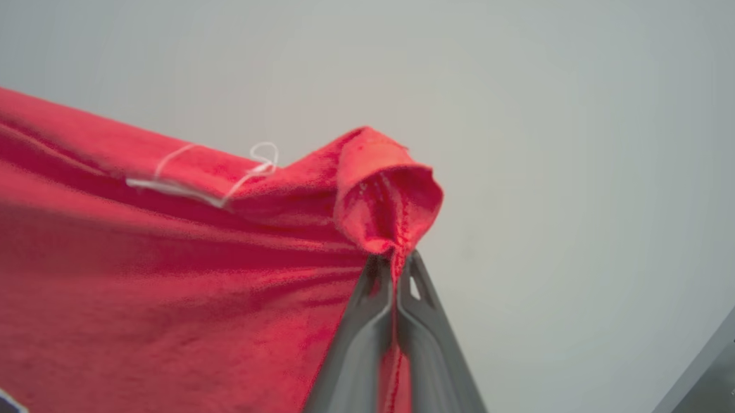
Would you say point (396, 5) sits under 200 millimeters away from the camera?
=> no
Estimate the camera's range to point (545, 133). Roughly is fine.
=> 361 millimeters
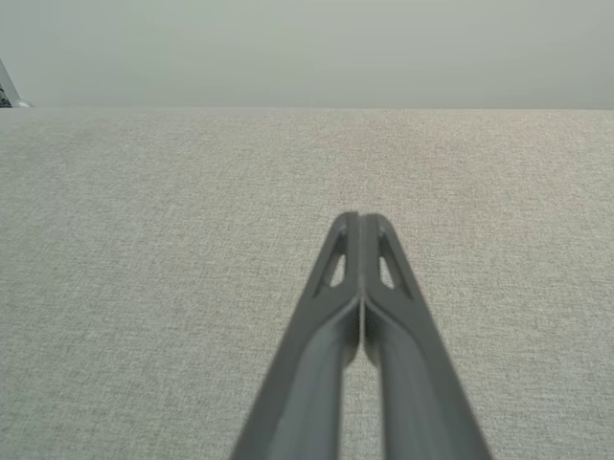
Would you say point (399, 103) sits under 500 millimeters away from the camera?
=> no
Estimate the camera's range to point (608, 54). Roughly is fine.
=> 575 millimeters
